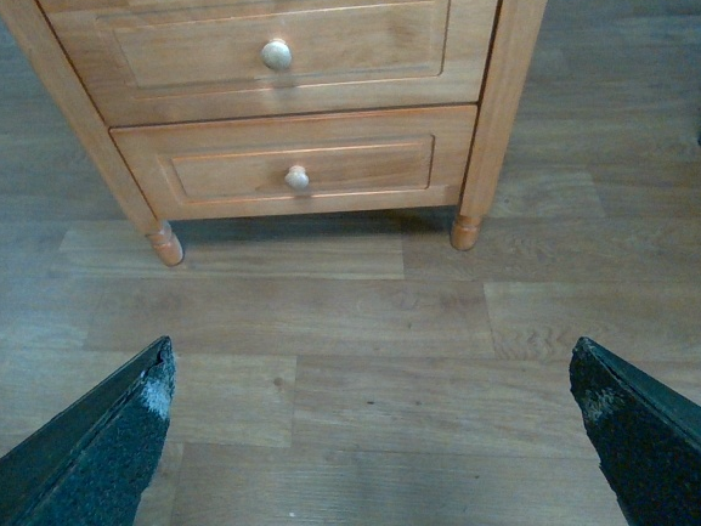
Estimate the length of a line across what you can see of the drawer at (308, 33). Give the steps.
Physical span ≈ 36.4 cm
Edge pixels: (65, 50), (492, 21)
Span in the image = √((492 − 65)² + (50 − 21)²) = 428 px
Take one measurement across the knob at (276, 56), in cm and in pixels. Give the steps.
Physical span ≈ 2.4 cm
Edge pixels: (276, 39), (276, 69)
Span in the image = 69 − 39 = 30 px
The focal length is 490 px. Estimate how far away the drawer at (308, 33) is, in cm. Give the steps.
Distance from the camera = focal length × physical span / span in the image = 490 × 36.4 / 428 = 41.7 cm
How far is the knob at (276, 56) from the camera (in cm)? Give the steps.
Distance from the camera = focal length × physical span / span in the image = 490 × 2.4 / 30 = 39.2 cm
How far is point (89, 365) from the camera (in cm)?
61.3
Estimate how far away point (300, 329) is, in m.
0.616
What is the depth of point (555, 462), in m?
0.500
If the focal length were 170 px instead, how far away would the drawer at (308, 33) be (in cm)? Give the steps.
Distance from the camera = focal length × physical span / span in the image = 170 × 36.4 / 428 = 14.5 cm
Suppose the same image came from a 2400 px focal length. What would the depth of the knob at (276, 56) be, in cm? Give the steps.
Distance from the camera = focal length × physical span / span in the image = 2400 × 2.4 / 30 = 192.0 cm
